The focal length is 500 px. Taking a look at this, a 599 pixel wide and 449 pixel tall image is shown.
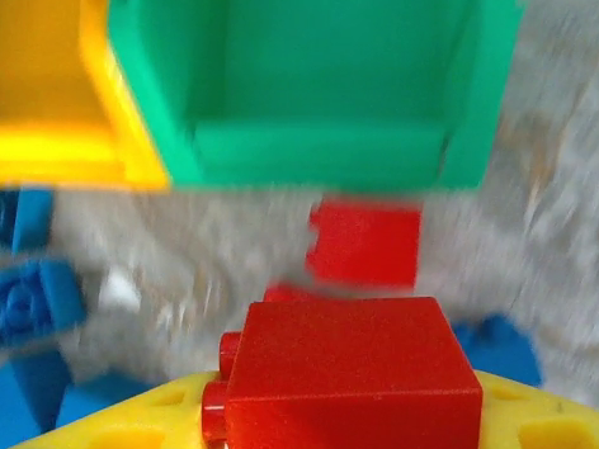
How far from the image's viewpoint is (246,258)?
0.228m

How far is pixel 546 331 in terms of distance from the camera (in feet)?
0.659

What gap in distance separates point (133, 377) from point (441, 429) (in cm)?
20.0

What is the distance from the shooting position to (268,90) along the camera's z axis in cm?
22.2

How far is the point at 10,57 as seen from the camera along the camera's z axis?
248 millimetres

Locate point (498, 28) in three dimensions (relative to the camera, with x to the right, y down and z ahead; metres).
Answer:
(0.055, -0.054, 0.132)

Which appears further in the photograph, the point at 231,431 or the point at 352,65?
the point at 352,65

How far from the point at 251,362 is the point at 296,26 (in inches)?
7.05

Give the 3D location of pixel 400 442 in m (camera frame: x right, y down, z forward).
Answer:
(0.015, 0.032, 0.072)

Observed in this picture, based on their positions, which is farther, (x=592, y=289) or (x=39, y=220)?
(x=39, y=220)

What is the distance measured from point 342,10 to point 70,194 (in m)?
0.156

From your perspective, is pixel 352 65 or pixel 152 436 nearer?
pixel 152 436

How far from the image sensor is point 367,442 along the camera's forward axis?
72mm

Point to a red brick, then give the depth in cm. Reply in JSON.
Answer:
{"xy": [349, 396], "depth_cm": 7.1}

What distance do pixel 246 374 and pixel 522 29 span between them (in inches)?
7.64

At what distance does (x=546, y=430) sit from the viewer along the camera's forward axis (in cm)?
6.9

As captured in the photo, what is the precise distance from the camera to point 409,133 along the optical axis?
0.169 meters

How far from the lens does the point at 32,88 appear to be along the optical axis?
9.67 inches
